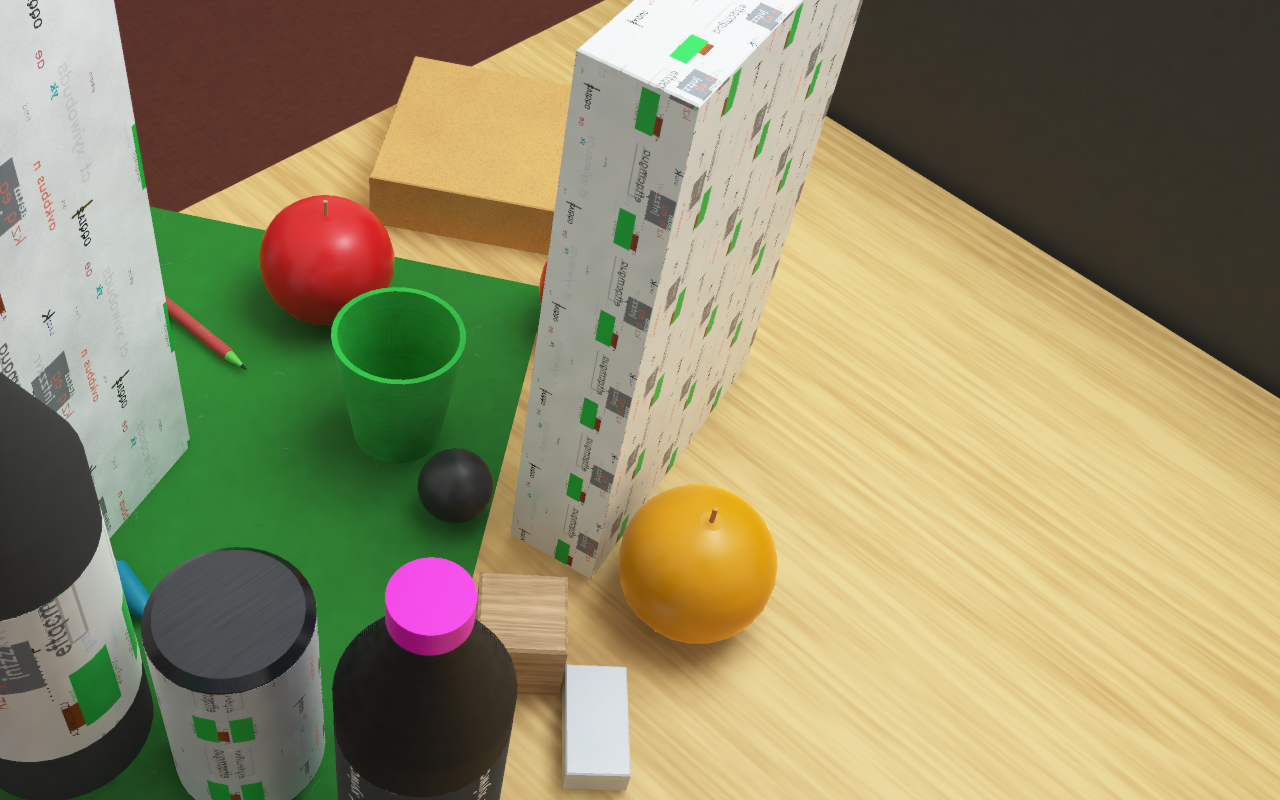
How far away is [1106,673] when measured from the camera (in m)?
0.695

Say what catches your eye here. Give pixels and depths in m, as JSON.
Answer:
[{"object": "can", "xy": [237, 674], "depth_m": 0.487}, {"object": "ball", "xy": [455, 485], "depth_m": 0.665}]

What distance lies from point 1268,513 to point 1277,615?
0.077 metres

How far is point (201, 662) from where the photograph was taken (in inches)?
19.22

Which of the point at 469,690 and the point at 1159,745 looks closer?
the point at 469,690

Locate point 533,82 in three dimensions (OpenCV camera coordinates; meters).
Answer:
(-0.074, -0.220, 0.894)

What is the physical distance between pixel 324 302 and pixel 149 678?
0.228m

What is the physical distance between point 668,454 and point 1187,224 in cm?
39.7

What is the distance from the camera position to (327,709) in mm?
614

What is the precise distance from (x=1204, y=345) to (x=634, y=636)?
0.476 meters

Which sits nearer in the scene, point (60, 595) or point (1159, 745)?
point (60, 595)

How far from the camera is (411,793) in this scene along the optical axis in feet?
1.523

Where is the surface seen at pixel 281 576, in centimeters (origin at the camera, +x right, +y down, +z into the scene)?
(-14.4, 7.1, 51.7)

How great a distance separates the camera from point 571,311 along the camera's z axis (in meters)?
0.556

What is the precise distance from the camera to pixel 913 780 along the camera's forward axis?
0.637 meters

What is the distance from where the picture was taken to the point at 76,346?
56.0 centimetres

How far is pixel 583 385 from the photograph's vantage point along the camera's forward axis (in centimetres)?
58.4

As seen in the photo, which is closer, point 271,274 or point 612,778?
point 612,778
